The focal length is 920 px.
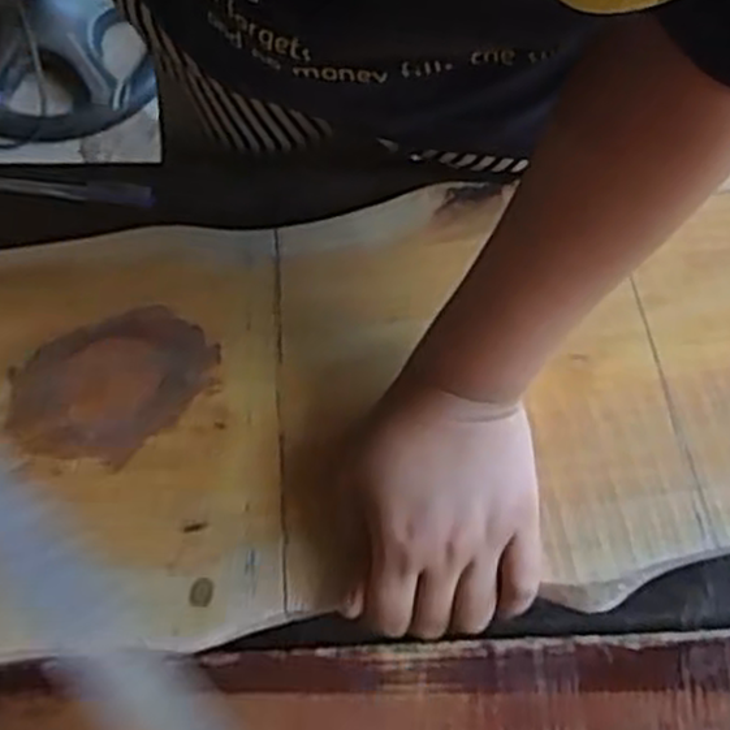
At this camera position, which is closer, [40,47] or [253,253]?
[253,253]

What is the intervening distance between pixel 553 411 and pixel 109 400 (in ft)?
0.752

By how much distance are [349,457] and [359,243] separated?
0.466ft

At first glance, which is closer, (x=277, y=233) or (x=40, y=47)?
(x=277, y=233)

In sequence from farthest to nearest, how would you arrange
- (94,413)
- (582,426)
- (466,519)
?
(94,413), (582,426), (466,519)

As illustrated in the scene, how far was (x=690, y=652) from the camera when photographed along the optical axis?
47.8 cm

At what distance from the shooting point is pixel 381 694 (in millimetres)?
500

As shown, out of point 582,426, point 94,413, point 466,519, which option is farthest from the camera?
point 94,413

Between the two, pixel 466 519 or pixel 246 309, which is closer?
pixel 466 519

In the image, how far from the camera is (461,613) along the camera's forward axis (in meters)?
0.430

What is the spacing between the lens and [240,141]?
60.9 centimetres

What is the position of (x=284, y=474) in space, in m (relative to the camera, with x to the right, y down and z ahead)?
(-0.037, 0.051, 0.479)

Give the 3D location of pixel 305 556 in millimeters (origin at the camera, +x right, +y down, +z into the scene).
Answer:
(-25, 86, 456)

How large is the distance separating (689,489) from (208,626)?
22.9cm

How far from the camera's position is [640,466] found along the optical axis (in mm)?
449

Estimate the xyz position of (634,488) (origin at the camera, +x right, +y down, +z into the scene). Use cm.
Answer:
(13.1, 6.0, 44.6)

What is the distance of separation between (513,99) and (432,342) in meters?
0.119

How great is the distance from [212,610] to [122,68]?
120.9cm

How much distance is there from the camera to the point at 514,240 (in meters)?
0.387

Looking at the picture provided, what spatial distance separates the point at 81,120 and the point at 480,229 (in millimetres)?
1137

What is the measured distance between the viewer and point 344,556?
439 mm

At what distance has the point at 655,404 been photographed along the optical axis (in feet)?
1.512

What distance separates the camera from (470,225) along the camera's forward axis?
527 millimetres
